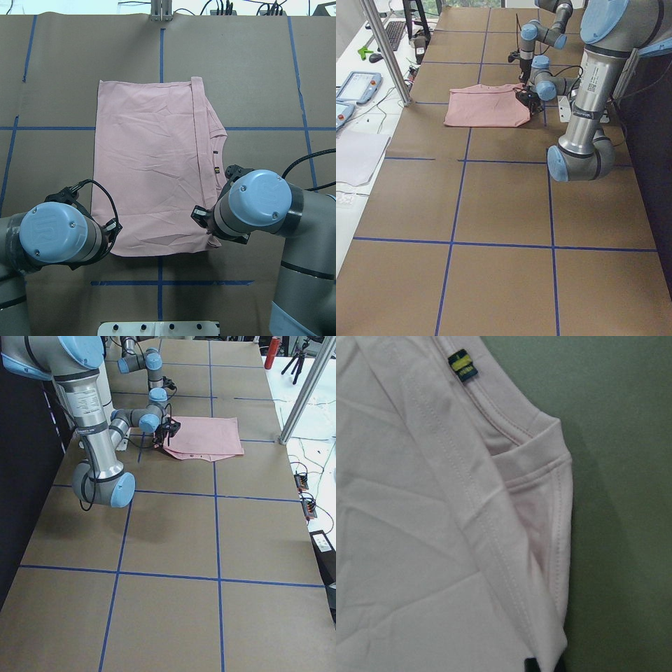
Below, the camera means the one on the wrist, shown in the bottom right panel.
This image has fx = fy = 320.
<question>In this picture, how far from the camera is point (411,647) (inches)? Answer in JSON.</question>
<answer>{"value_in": 7.8}</answer>
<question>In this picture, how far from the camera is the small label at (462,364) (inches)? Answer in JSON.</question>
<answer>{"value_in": 7.5}</answer>
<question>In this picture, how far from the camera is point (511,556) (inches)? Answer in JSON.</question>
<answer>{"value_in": 6.2}</answer>
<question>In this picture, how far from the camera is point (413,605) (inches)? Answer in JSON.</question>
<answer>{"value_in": 7.8}</answer>
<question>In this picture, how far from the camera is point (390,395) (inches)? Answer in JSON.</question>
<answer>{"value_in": 7.8}</answer>
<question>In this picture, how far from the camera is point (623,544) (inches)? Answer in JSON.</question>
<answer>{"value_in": 7.1}</answer>
